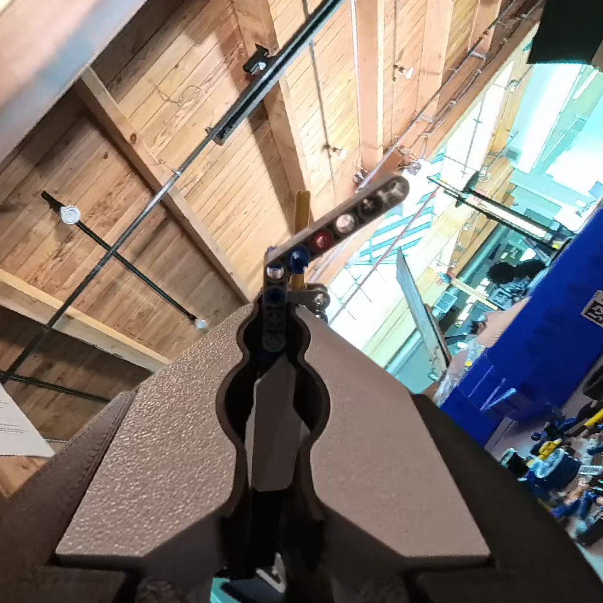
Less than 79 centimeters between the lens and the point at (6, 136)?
no

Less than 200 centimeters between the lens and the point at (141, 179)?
no

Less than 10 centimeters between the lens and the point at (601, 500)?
no

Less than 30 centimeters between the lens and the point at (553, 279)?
no

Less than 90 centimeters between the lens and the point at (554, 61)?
no

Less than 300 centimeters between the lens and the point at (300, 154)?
no

